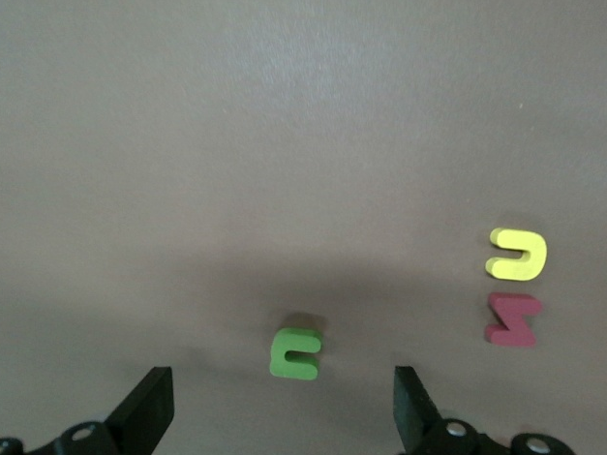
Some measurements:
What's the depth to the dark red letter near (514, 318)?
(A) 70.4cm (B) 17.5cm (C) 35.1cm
(B)
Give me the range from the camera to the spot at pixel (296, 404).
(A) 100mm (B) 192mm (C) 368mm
(B)
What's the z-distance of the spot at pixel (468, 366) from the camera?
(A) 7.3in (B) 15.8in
(A)
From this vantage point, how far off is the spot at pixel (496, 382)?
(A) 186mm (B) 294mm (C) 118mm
(A)
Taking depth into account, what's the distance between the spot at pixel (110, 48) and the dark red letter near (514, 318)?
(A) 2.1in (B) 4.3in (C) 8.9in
(C)
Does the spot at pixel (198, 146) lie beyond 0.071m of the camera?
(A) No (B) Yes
(B)
